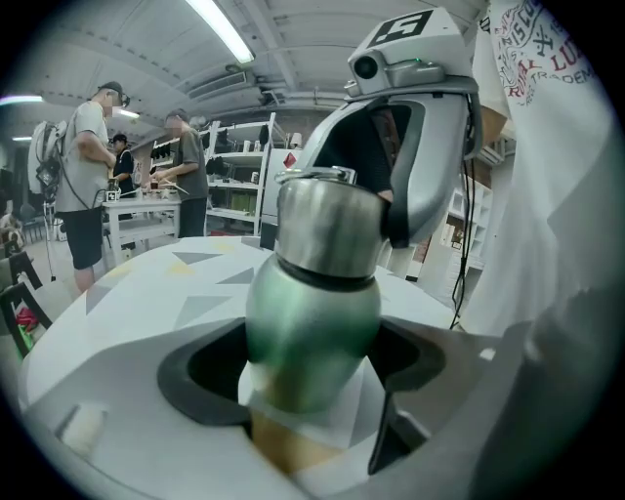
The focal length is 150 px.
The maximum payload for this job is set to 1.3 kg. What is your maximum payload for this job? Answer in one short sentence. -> The maximum payload is 1.3 kg.
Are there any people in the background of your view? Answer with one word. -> Yes
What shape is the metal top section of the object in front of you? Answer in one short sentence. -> It is roughly cylindrical.
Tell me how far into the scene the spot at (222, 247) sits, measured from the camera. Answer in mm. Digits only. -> 336
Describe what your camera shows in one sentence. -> A green bottle with a silver metal top stands on a white table between dark gripper jaws, with another gripper-like device beside it and people and shelves in the background of a workshop-like room.
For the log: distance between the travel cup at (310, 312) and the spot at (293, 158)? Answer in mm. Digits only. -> 1915
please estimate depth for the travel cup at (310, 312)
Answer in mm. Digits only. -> 82
